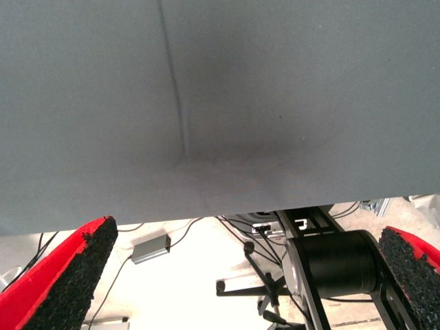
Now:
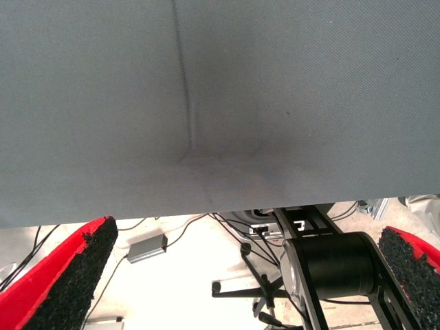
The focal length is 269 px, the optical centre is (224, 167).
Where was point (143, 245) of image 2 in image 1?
[147, 245]
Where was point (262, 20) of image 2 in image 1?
[251, 26]
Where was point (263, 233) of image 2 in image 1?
[266, 232]
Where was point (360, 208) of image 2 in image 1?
[363, 205]
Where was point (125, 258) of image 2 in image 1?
[129, 258]
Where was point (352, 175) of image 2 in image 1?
[347, 177]
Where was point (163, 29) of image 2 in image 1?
[152, 37]
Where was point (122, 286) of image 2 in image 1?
[127, 286]
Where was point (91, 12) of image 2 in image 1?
[79, 23]
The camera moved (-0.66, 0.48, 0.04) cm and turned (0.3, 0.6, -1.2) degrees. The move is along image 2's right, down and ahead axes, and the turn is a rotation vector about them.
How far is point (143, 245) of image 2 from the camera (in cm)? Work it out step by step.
In image 1: (147, 245)
Lens distortion: small
With the camera's turn undone = (147, 245) rotated by (-0.3, -0.6, 1.2) degrees = (142, 245)
Disparity in x = 142 - 143 = -1 px, too small to triangulate
Depth ≈ 142.1 cm
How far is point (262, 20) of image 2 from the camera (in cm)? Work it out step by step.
In image 1: (251, 26)
Lens distortion: small
With the camera's turn undone = (251, 26) rotated by (-0.3, -0.6, 1.2) degrees = (251, 29)
Disparity in x = 251 - 262 = -11 px
Pixels from centre = 251 - 224 = 27 px
Depth = (focal length * move right - pixels from centre * move ahead) / disparity = (269 * (-0.66) - 27 * 0.04) / (-11) = (-177.54 - 1.08) / (-11) = -178.62 / (-11) = 16.2 cm
